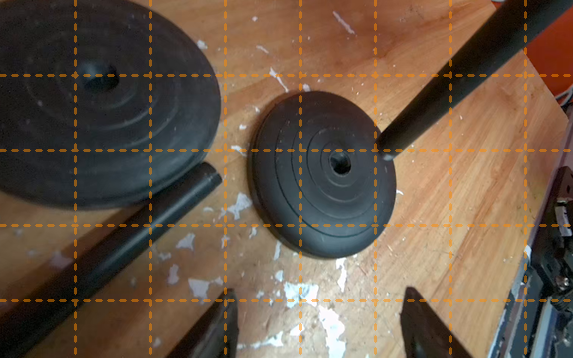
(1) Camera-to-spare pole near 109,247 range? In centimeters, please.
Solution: Looks like 12.5 cm.
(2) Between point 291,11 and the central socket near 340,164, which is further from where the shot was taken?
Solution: Point 291,11 is the more distant one.
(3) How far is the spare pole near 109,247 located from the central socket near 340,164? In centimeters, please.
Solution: Approximately 13.5 cm.
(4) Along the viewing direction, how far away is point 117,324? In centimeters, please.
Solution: Somewhere near 13.3 cm.
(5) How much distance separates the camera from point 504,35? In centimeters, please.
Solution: 7.6 cm from the camera.
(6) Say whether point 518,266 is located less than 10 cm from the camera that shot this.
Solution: no
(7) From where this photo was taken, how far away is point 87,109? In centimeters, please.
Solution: It's 12.8 cm away.
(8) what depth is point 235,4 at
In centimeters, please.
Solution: About 19.5 cm from the camera.
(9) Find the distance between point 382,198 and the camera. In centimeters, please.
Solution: The depth is 18.1 cm.
